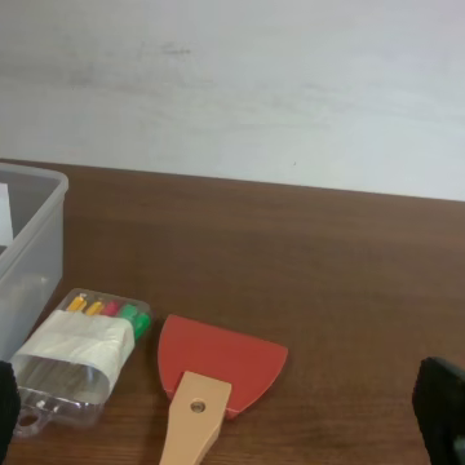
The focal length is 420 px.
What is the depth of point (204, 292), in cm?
39.4
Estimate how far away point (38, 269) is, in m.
0.312
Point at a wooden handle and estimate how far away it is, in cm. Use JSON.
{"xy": [202, 393], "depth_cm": 27.9}
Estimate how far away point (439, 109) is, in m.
0.590
